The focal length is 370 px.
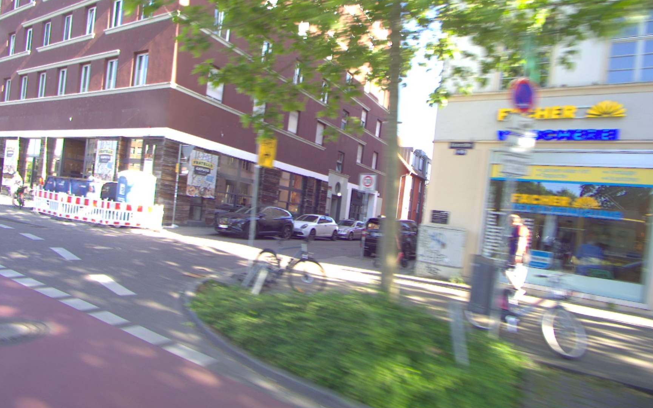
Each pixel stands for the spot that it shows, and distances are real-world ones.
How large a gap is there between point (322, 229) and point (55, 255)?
587 inches

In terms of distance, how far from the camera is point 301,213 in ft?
89.7

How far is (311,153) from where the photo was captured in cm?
2734

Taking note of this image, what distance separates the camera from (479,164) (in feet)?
33.5

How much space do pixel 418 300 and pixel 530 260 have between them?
9.35 ft

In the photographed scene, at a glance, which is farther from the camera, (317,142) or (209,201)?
(317,142)

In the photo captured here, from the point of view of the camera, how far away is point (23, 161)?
81.0 ft

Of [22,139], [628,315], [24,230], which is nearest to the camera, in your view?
[628,315]

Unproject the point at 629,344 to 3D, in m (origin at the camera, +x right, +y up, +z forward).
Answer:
(4.73, -2.11, 5.88)

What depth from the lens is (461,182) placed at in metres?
10.4

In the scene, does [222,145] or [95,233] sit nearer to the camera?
[95,233]

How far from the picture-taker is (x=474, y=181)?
10251 mm

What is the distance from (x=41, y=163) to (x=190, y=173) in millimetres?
11901

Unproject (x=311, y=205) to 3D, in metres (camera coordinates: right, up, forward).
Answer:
(-1.11, -0.09, 27.85)

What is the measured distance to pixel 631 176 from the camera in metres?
8.59

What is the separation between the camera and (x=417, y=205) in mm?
50817

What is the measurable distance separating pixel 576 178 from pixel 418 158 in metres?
42.7

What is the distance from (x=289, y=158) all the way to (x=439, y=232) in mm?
16325

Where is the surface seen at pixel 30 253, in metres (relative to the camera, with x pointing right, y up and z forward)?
(-6.29, -1.01, 7.70)

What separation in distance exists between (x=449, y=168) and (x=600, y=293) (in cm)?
453

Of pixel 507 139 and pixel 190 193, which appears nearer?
pixel 507 139

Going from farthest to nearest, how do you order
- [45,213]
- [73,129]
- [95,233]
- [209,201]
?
1. [73,129]
2. [209,201]
3. [45,213]
4. [95,233]

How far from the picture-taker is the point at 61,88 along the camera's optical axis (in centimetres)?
2259
